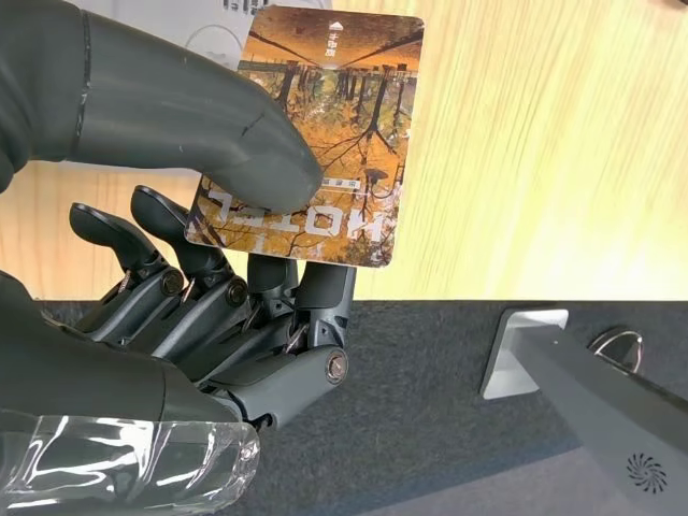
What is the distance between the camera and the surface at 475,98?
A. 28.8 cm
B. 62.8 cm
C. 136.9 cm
A.
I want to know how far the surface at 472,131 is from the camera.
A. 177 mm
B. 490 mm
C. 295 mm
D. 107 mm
C.
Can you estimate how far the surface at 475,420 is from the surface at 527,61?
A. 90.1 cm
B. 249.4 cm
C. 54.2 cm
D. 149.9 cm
D.
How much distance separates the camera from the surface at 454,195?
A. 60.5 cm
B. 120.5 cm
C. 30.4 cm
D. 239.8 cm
C.
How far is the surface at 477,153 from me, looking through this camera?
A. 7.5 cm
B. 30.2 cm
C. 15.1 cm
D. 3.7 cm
B.
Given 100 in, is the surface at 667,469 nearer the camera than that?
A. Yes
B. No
A.
